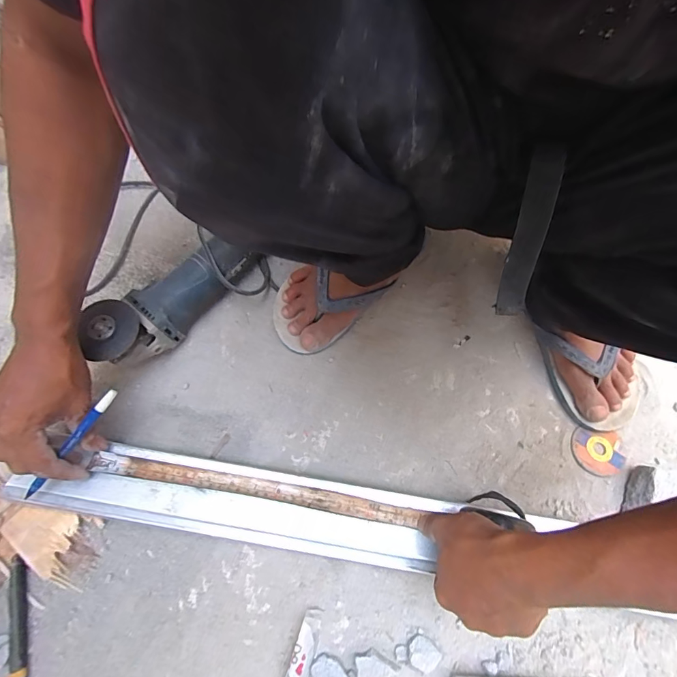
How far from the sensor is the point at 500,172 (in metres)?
0.321

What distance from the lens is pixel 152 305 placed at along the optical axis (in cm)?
48.8

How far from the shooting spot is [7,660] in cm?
40.8

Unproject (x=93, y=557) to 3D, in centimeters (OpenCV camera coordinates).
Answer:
(-26.8, 24.3, 44.6)

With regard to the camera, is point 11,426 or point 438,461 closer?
point 11,426

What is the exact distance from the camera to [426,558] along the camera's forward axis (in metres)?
0.394

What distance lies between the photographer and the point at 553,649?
1.304 ft

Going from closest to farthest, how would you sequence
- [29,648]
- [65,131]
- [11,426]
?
[65,131] < [11,426] < [29,648]

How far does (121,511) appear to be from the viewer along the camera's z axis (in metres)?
0.425

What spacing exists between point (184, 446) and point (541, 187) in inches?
17.87

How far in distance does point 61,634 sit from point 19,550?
99 mm

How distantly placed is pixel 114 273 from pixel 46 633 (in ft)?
1.406

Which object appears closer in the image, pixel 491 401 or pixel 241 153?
pixel 241 153

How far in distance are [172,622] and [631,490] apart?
1.762ft

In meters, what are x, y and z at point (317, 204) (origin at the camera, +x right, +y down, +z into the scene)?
(-0.009, -0.063, 0.193)

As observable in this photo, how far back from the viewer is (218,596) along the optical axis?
426 mm

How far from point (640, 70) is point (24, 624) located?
2.192 ft

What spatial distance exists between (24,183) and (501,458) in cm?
54.3

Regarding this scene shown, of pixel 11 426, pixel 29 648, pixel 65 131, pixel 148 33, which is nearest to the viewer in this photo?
pixel 148 33

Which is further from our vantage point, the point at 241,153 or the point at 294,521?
the point at 294,521

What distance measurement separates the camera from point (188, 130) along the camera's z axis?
0.492 ft

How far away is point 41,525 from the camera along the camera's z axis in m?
0.449

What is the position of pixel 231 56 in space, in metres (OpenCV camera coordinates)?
(-0.033, -0.088, 0.131)
